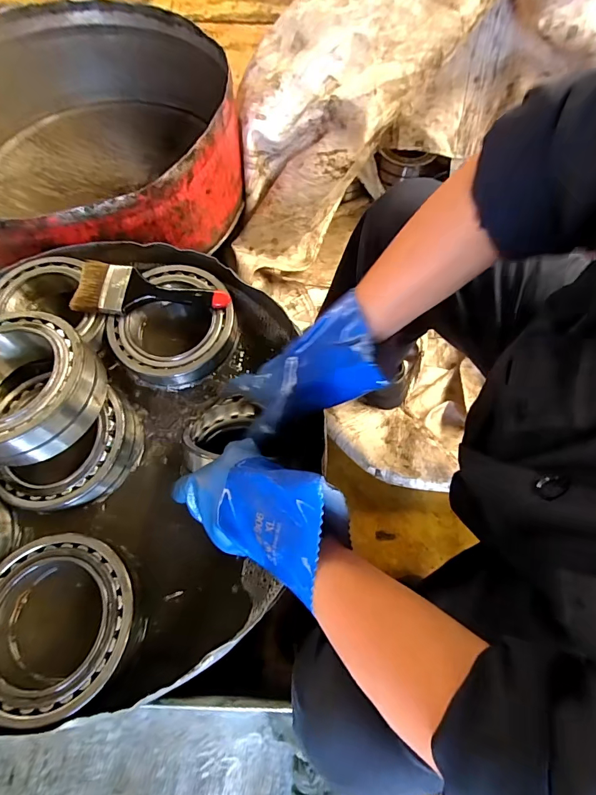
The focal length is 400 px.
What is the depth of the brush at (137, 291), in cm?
52.2
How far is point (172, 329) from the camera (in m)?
0.513
